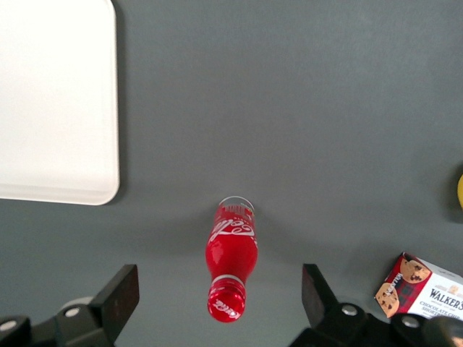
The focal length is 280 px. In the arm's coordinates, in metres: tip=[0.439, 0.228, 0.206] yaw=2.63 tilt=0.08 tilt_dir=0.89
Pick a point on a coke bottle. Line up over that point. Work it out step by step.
Coke bottle: at (232, 243)
Spot straight below the gripper: (230, 179)
Offset right in the picture ≈ 0.006 m
Offset up in the picture ≈ -0.033 m
Picture right, in the arm's axes = (cos(yaw), sin(yaw)) = (cos(2.63), sin(2.63)) = (-0.872, 0.490)
Picture up, in the arm's axes = (-sin(yaw), cos(yaw)) = (-0.490, -0.872)
Move = offset right × picture right + offset up × picture up = 0.006 × (-0.872, 0.490) + (-0.033) × (-0.490, -0.872) = (0.011, 0.032) m
New position = tip + move = (0.439, 0.228) + (0.011, 0.032) = (0.450, 0.260) m
Length of the move = √(0.011² + 0.032²) = 0.034 m
Lined up before moving (within 0.02 m)? 0.034 ≥ 0.02, so no
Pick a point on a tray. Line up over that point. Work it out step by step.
Tray: at (60, 146)
Spot straight below the gripper: (230, 179)
Offset right in the picture ≈ -0.221 m
Offset up in the picture ≈ 0.049 m
Picture right, in the arm's axes = (cos(yaw), sin(yaw)) = (cos(2.63), sin(2.63)) = (-0.872, 0.490)
Picture up, in the arm's axes = (-sin(yaw), cos(yaw)) = (-0.490, -0.872)
Move = offset right × picture right + offset up × picture up = -0.221 × (-0.872, 0.490) + 0.049 × (-0.490, -0.872) = (0.169, -0.151) m
New position = tip + move = (0.439, 0.228) + (0.169, -0.151) = (0.608, 0.077) m
Length of the move = √(0.169² + (-0.151)²) = 0.227 m
Lined up before moving (within 0.02 m)? 0.227 ≥ 0.02, so no
